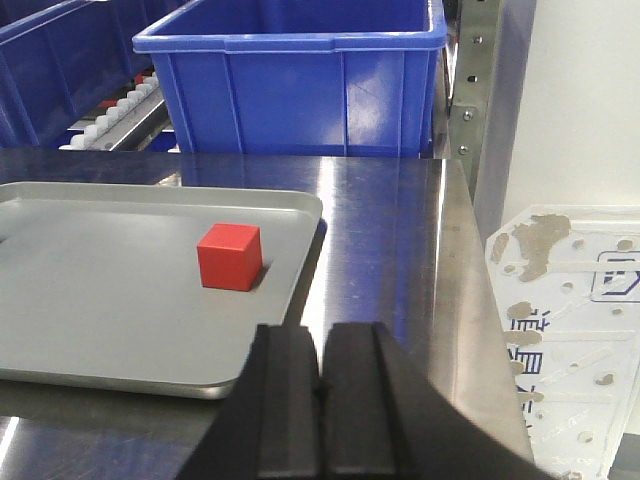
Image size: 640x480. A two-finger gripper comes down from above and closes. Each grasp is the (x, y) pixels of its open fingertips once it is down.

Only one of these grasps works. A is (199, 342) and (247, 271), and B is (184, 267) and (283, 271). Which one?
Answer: B

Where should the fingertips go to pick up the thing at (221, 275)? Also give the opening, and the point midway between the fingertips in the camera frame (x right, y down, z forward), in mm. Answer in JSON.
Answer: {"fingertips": [[196, 265], [270, 271]], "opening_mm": 57, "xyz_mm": [-65, 33, 364]}

